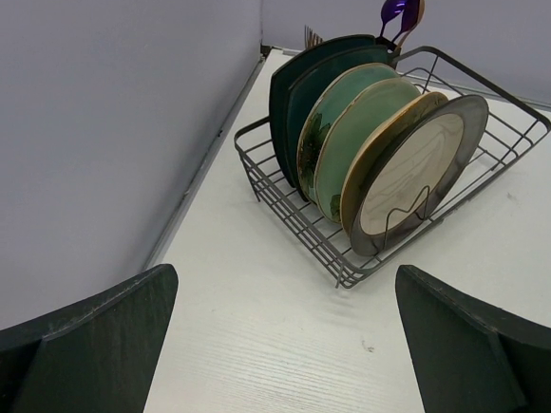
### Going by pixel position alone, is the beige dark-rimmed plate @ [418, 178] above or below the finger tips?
above

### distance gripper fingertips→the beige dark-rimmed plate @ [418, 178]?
about 34.3 centimetres

